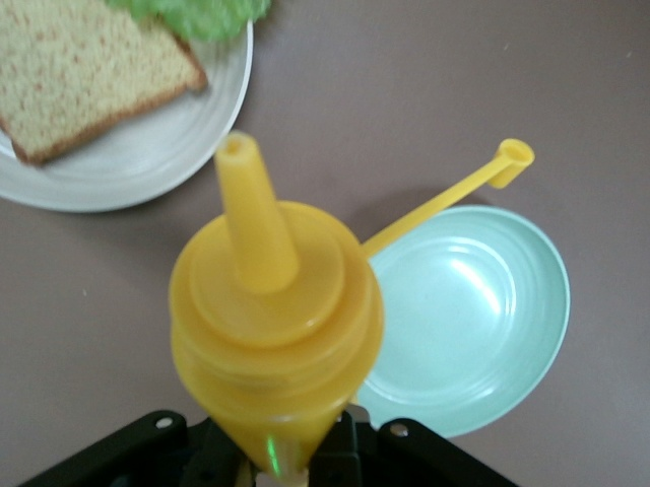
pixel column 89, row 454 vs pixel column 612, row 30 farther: Pixel column 612, row 30
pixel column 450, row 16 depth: 26.5 cm
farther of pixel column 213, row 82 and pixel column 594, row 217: Pixel column 594, row 217
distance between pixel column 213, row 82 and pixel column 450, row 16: 16.5 cm
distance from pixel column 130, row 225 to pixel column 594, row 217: 36.7 cm
